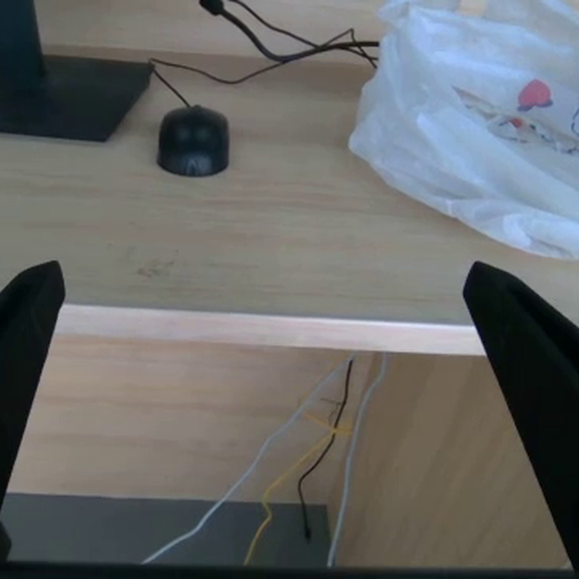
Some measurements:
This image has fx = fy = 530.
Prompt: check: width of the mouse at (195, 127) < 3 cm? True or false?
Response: false

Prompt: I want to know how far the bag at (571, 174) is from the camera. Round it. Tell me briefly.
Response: The bag at (571, 174) sits 26 cm from the camera.

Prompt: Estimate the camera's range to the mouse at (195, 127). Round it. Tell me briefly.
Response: The mouse at (195, 127) lies at roughly 35 cm from the camera.

